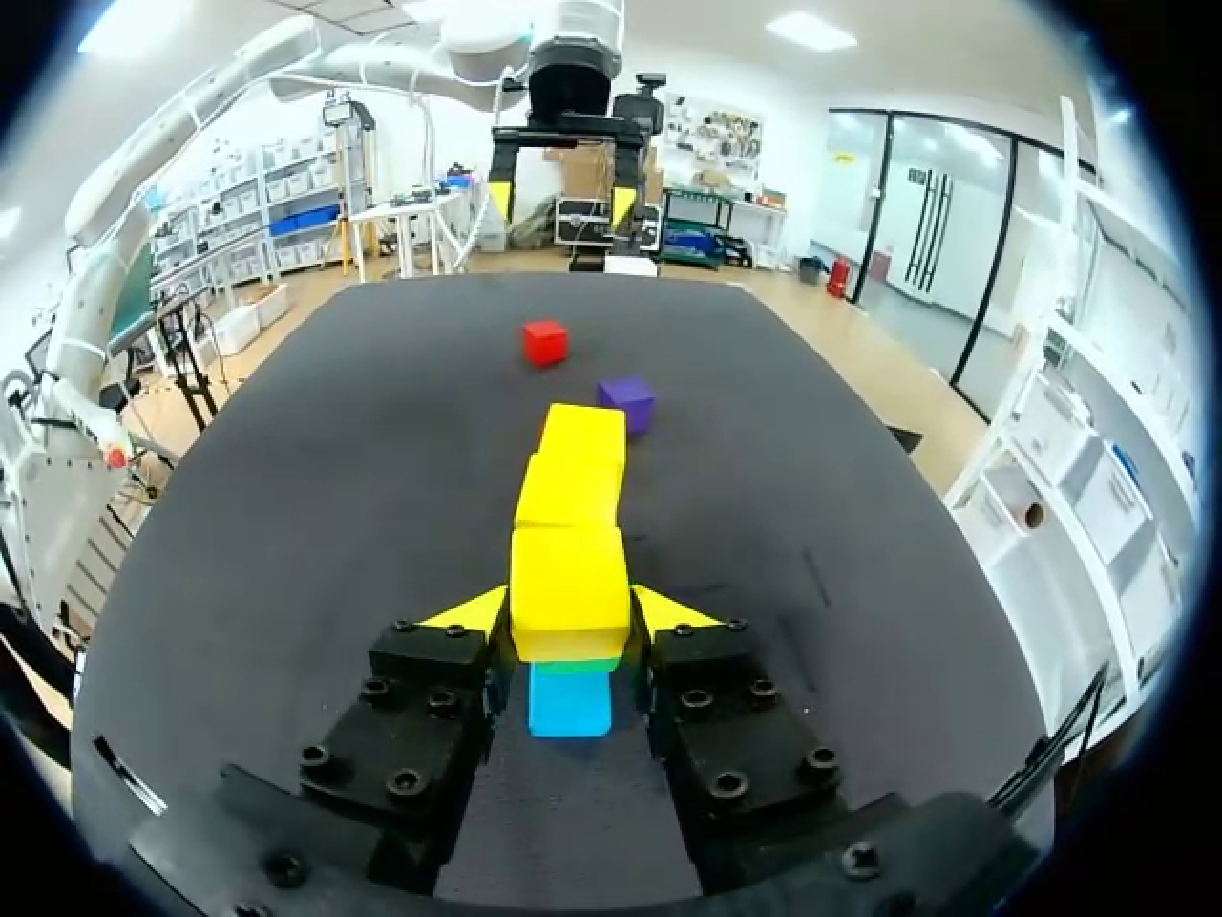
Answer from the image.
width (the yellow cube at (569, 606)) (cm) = 2.9
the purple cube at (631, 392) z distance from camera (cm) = 28.3
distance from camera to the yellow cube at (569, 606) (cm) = 9.2
